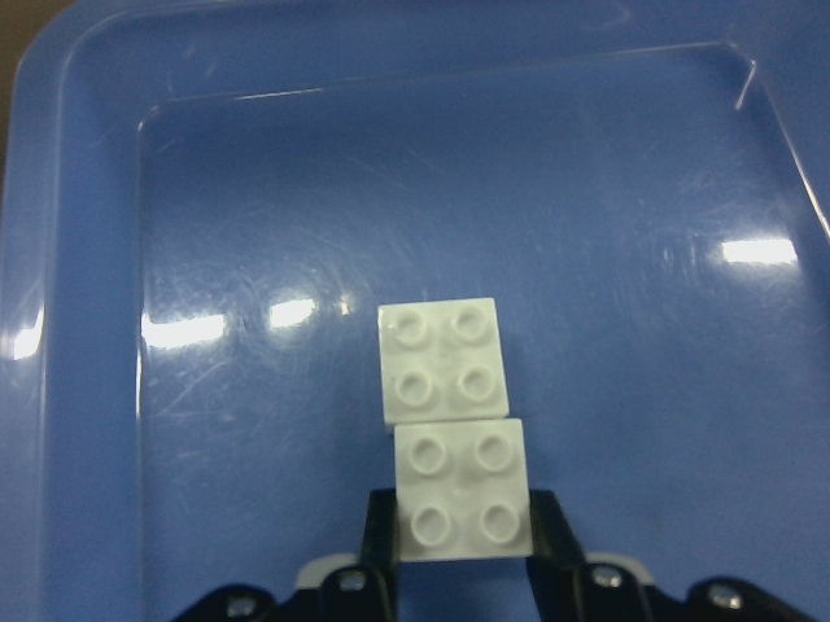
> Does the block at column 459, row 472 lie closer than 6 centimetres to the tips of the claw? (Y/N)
Y
